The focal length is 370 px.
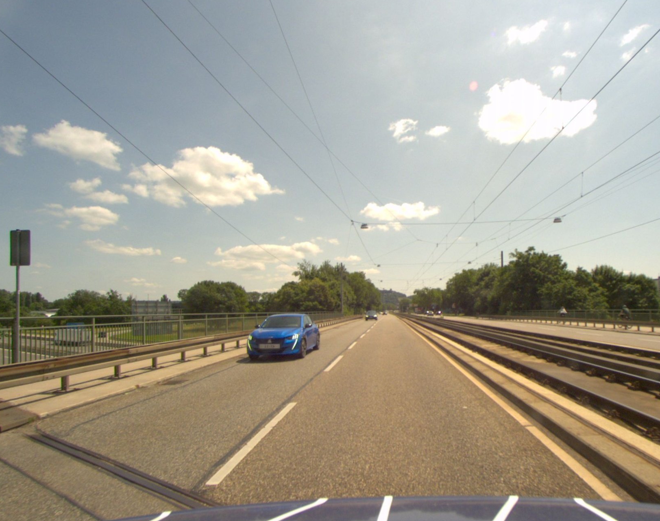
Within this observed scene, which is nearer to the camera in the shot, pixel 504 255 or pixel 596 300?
pixel 596 300

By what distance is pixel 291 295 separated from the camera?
7872cm

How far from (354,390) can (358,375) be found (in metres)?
1.62

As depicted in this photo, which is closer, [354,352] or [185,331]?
[354,352]

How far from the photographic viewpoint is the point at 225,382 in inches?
359

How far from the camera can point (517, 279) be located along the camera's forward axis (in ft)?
180

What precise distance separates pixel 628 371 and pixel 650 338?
50.9ft

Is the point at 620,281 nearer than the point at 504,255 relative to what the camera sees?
No

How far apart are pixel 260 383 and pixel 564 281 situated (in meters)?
53.7

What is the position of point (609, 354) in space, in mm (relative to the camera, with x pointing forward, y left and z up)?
(10737, -9356, -3073)

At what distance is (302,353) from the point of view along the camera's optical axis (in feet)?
37.9

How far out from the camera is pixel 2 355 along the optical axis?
33.7ft

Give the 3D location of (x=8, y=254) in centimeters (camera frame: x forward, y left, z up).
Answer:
(1088, 789, 2)

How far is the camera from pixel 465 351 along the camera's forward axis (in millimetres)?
12663

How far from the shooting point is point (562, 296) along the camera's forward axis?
46547 millimetres

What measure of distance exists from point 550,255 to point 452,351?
52463 millimetres

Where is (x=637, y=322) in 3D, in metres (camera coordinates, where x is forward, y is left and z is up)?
(22.42, -21.47, -4.14)

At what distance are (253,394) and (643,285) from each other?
88536 millimetres

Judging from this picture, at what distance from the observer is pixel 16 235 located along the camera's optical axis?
1080 cm

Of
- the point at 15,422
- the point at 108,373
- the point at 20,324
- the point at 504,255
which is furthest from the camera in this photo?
the point at 504,255

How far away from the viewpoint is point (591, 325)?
2976cm

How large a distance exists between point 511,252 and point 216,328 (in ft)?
173

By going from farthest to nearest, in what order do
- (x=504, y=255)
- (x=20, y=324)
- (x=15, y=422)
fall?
(x=504, y=255), (x=20, y=324), (x=15, y=422)
